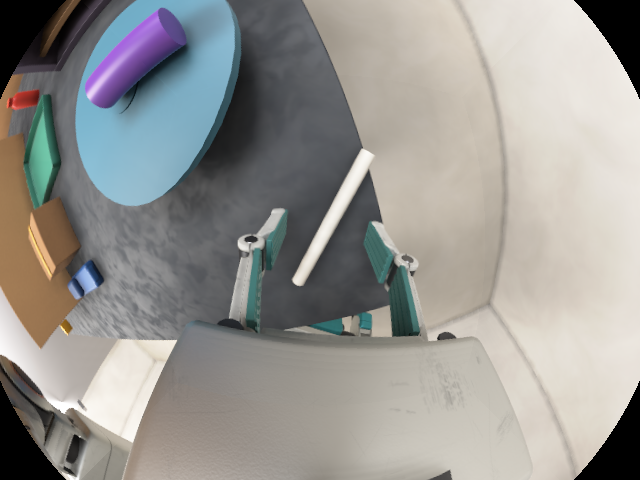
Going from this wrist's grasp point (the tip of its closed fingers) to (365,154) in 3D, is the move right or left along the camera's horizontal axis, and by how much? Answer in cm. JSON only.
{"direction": "right", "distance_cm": 3.1}

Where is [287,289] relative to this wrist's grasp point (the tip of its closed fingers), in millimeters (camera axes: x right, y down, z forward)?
(-45, 62, 70)

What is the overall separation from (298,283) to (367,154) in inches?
5.70

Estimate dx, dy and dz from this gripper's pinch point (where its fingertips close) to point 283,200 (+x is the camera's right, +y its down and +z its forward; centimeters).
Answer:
(-4.0, -3.4, 2.0)

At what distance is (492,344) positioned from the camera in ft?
3.355

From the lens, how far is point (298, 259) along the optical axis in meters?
0.222

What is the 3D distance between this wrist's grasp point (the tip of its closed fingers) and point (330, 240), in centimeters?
4.0

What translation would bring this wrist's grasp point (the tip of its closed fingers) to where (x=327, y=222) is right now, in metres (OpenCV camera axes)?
(0.001, -0.012, 0.017)

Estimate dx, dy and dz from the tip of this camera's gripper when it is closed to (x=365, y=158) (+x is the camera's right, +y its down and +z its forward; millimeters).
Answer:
(31, -63, -11)

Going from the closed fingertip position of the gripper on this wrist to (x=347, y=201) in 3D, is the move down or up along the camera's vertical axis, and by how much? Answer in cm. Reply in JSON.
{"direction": "up", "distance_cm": 3.0}

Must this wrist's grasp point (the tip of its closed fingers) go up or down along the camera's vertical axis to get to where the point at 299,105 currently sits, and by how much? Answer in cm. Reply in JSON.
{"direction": "up", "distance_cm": 11.1}

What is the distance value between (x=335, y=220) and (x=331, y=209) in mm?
10

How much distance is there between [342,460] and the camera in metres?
0.024

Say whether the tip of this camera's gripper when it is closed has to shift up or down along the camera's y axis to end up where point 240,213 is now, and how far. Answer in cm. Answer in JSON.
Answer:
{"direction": "up", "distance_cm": 2.3}

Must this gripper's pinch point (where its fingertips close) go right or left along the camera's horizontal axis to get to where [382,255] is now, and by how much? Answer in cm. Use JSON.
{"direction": "right", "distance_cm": 3.8}

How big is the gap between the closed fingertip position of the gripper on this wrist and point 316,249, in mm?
32

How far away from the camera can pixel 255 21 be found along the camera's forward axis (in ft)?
0.361

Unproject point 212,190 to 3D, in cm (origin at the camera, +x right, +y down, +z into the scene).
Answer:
(-10.7, -4.9, 18.7)

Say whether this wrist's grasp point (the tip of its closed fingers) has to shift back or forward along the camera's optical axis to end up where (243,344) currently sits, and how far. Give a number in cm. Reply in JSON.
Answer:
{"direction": "back", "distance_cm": 12.7}
